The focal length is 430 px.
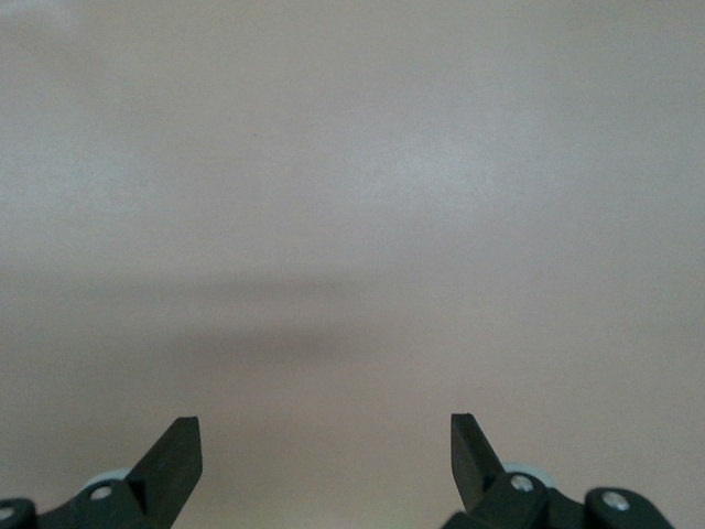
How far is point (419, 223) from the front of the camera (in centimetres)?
61.5

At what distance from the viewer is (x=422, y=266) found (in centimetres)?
62.1

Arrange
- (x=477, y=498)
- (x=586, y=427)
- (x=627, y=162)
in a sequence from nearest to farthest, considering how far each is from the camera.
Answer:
(x=477, y=498)
(x=627, y=162)
(x=586, y=427)

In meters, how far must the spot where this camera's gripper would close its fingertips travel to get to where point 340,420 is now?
0.520

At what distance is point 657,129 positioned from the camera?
58.7 centimetres

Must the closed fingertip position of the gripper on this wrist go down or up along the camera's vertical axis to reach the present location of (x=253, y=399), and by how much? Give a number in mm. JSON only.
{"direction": "down", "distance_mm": 145}

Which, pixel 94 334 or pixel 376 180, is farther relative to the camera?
pixel 94 334

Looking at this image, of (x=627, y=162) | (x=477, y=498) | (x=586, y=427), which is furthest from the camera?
(x=586, y=427)

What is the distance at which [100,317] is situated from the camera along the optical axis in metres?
0.648

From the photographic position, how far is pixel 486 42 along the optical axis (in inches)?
22.94

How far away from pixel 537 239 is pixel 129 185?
599mm

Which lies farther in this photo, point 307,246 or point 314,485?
point 314,485

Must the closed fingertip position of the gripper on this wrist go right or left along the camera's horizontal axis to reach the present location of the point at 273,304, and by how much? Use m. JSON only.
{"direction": "left", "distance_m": 0.111}

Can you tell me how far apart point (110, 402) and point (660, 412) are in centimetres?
84.1

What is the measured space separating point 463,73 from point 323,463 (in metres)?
0.613

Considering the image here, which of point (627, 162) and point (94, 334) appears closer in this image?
point (627, 162)

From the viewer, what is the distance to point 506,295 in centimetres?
62.2

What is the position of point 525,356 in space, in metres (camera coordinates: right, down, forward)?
(0.253, 0.134, 0.631)

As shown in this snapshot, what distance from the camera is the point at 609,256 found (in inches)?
24.00

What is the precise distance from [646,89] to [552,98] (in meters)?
0.128

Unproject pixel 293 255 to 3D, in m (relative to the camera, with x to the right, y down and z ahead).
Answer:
(-0.090, -0.016, 0.626)

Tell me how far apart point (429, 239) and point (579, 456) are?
1.334ft

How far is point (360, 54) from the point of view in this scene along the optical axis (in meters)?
0.591

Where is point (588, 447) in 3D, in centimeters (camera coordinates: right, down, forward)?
(35.6, 27.7, 64.3)

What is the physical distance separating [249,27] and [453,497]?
2.496 feet

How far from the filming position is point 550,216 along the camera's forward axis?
606mm

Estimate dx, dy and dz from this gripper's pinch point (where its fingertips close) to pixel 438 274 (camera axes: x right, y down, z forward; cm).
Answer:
(13.3, -4.7, 45.8)
